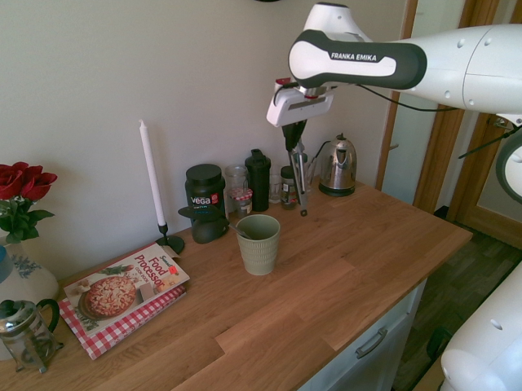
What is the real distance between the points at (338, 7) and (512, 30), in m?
0.32
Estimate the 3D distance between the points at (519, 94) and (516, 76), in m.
0.02
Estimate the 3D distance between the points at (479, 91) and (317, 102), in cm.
42.0
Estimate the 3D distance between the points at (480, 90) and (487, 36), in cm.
6.6
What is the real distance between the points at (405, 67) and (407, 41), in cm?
4.5
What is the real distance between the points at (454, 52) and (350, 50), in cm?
14.6
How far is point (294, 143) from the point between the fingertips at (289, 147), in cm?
2.4
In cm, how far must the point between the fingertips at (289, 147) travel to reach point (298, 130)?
6.1
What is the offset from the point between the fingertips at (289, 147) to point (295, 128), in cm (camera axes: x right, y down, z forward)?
0.9, -4.0, -6.1
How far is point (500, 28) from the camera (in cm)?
40.3
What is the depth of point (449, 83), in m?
0.45
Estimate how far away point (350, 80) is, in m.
0.53
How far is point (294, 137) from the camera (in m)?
0.83
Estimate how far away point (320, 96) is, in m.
0.79
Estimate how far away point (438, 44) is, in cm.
44.4
